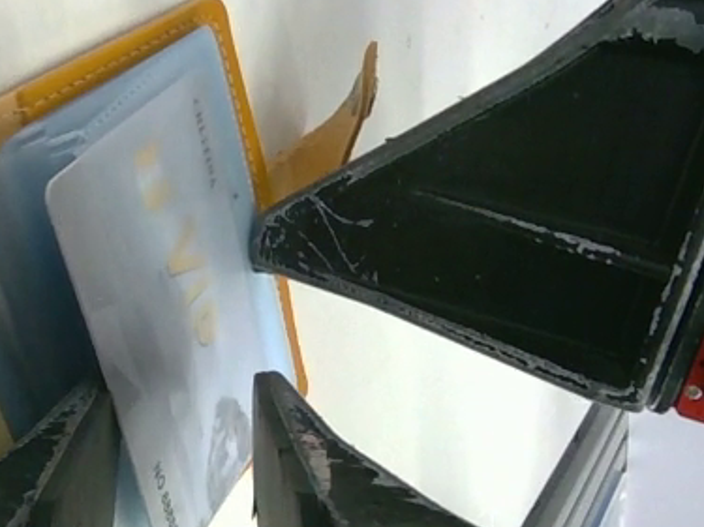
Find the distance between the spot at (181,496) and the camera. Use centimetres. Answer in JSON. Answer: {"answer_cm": 15.5}
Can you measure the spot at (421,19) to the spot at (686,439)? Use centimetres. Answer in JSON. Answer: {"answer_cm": 49.5}
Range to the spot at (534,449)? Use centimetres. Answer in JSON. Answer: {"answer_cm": 43.5}
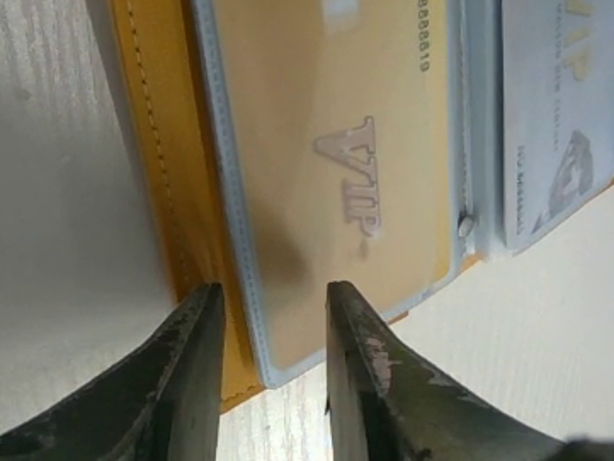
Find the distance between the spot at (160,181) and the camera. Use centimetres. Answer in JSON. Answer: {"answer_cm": 13.2}
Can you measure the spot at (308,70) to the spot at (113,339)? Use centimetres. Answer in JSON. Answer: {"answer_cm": 6.4}
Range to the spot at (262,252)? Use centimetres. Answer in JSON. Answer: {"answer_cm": 14.6}
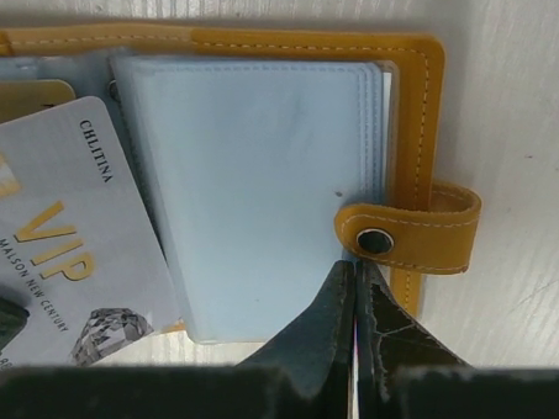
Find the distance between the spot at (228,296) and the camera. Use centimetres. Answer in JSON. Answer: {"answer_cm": 16.3}
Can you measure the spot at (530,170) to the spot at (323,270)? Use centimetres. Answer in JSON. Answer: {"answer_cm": 6.4}
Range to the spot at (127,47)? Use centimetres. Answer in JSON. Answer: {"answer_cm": 12.7}
